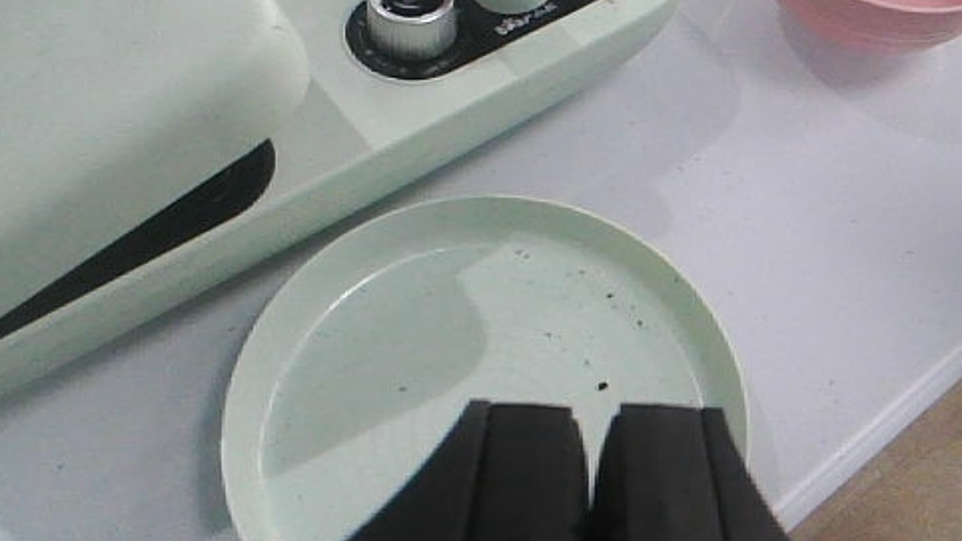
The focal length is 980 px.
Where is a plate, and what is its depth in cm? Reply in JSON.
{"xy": [450, 302], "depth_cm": 39.0}
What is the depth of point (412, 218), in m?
0.392
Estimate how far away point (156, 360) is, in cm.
37.0
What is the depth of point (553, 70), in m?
0.399
